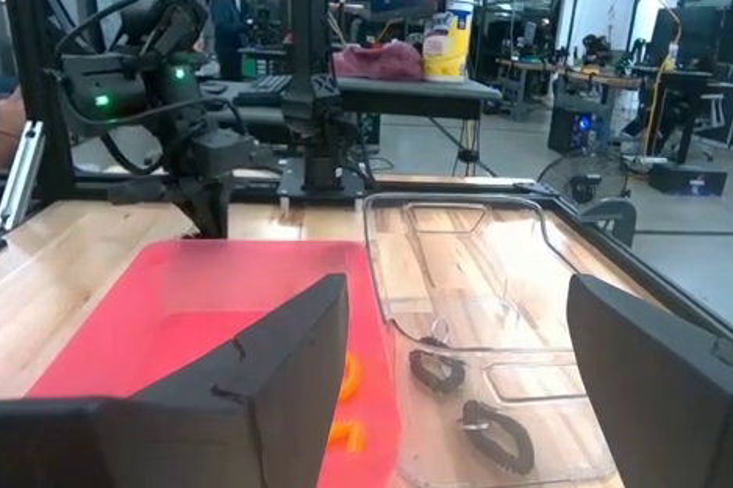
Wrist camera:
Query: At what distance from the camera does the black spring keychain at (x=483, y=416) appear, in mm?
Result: Around 360 mm.
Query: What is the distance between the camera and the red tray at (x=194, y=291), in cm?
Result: Around 44.3 cm.
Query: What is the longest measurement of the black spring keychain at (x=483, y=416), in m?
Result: Around 0.058 m.
